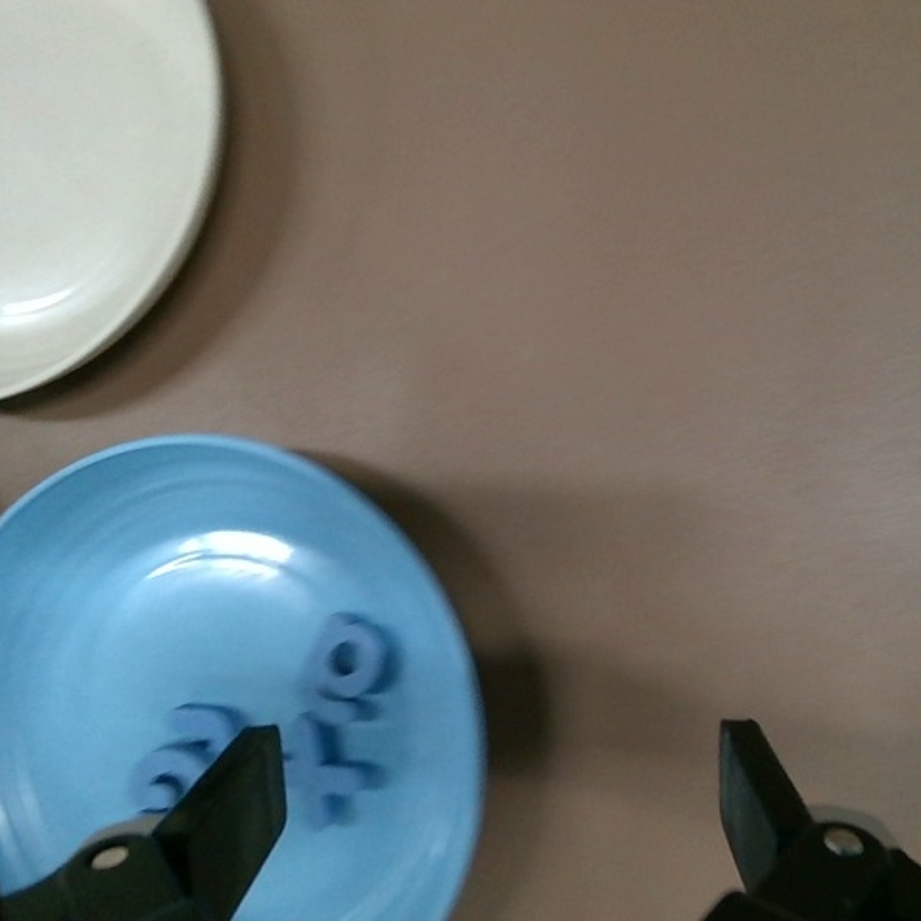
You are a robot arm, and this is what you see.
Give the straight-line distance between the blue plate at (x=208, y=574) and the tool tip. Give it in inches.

5.8 inches

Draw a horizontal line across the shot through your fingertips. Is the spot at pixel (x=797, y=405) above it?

yes

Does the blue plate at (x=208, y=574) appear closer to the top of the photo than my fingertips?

yes

